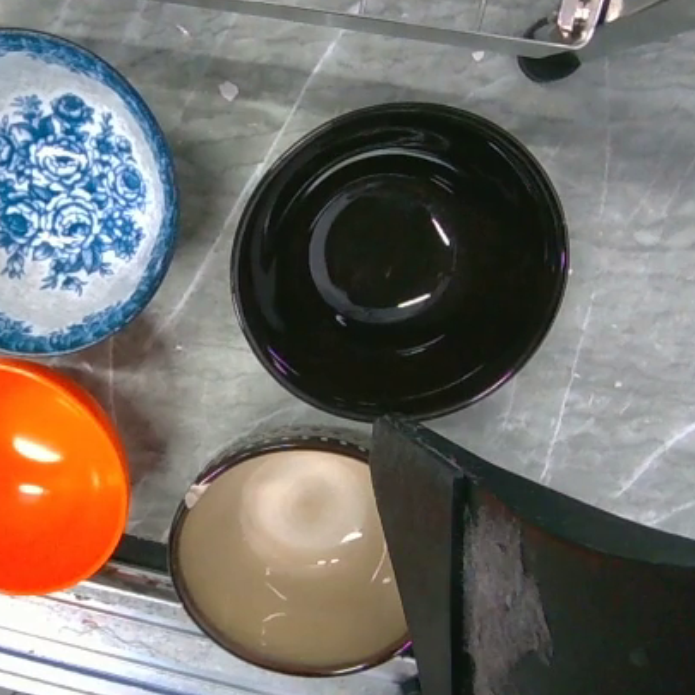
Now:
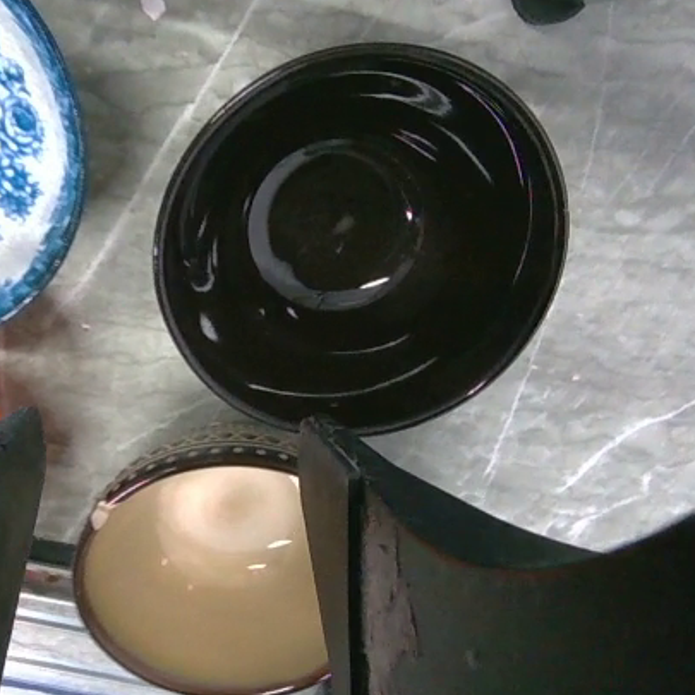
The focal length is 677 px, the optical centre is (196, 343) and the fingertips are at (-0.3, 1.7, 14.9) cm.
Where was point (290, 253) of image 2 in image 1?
[346, 277]
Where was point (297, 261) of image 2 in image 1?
[352, 284]
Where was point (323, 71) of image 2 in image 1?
[358, 127]
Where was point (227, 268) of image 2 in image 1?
[292, 291]
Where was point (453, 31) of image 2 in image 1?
[472, 92]
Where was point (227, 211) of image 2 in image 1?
[290, 244]
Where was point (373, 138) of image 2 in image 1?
[408, 180]
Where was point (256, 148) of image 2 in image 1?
[310, 192]
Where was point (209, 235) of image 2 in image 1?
[277, 265]
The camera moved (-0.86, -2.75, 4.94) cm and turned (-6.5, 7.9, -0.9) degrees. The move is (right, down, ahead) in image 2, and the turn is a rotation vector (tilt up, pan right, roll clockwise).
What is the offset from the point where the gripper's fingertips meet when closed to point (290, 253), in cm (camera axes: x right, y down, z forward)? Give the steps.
Match in image 1: (346, 277)
Lens distortion: small
Without the rotation = (346, 277) rotated by (6.5, -7.9, 0.9) degrees = (254, 202)
Shift in y = 202 − 253 = -51 px
Pixels from centre = 202 − 343 = -141 px
Depth = (focal length × move down − pixels from centre × move ahead) ÷ shift = (677 × (-2.75) − (-141) × 4.94) ÷ (-51) = (-1861.75 − (-696.54)) ÷ (-51) = -1165.21 ÷ (-51) = 22.8 cm
Right of the camera = (x − centre x) × depth ÷ focal length = (290 − 196) × 22.8 ÷ 677 = 3.2 cm
Down from the camera = (y − centre y) × depth ÷ focal length = (253 − 343) × 22.8 ÷ 677 = -3.0 cm
Offset = (right, down, depth) − fingertips = (3.2, -3.0, 22.8) − (-0.3, 1.7, 14.9) = (3.5, -4.7, 7.9) cm
If I closed now, would that point be between the fingertips? no
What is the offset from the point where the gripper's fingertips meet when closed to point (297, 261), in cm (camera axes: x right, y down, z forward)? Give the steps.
Match in image 1: (352, 284)
Lens distortion: small
Without the rotation = (352, 284) rotated by (6.5, -7.9, 0.9) degrees = (259, 209)
Shift in y = 209 − 261 = -52 px
Pixels from centre = 209 − 343 = -134 px
Depth = (focal length × move down − pixels from centre × move ahead) ÷ shift = (677 × (-2.75) − (-134) × 4.94) ÷ (-52) = (-1861.75 − (-661.96)) ÷ (-52) = -1199.79 ÷ (-52) = 23.1 cm
Right of the camera = (x − centre x) × depth ÷ focal length = (297 − 196) × 23.1 ÷ 677 = 3.4 cm
Down from the camera = (y − centre y) × depth ÷ focal length = (261 − 343) × 23.1 ÷ 677 = -2.8 cm
Offset = (right, down, depth) − fingertips = (3.4, -2.8, 23.1) − (-0.3, 1.7, 14.9) = (3.7, -4.5, 8.2) cm
If I closed now, would that point be between the fingertips? no
